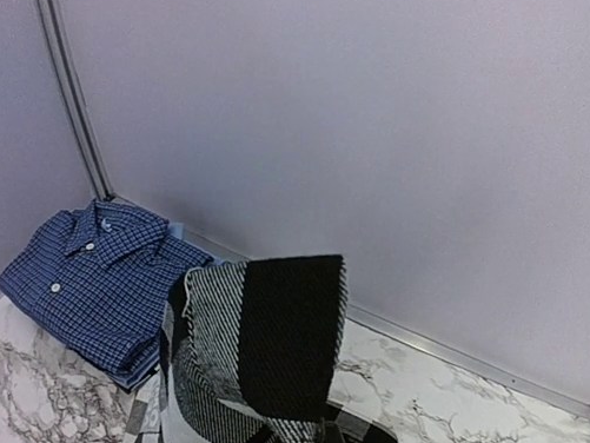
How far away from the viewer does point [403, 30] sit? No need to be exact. Roughly 0.32 meters.
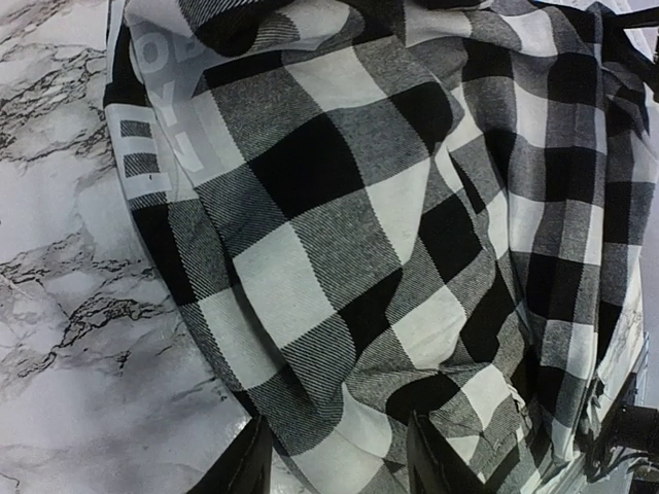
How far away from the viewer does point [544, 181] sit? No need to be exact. Roughly 0.20 meters.
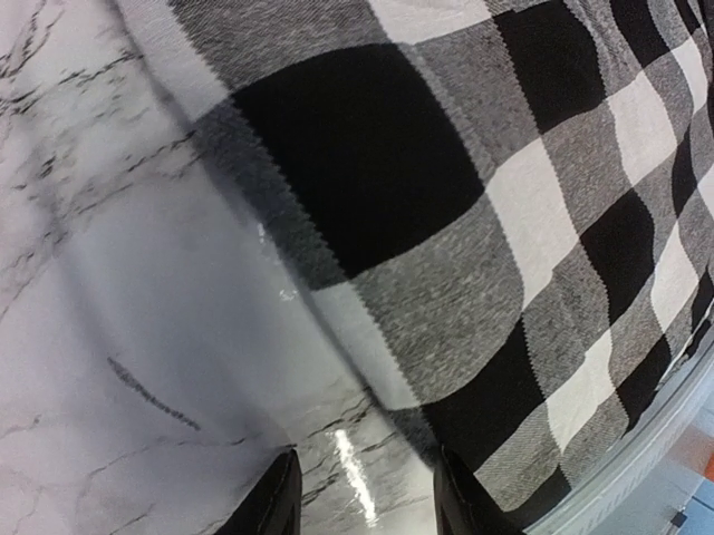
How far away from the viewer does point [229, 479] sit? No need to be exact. Roughly 0.09 meters.
